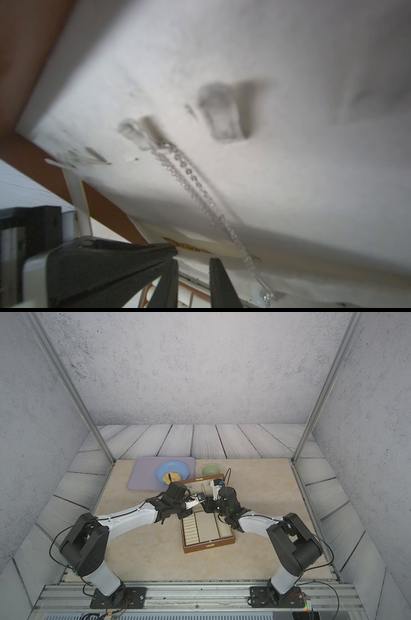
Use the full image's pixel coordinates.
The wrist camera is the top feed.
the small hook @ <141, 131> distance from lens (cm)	5.3
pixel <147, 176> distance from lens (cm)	7.9
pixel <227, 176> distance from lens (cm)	5.9
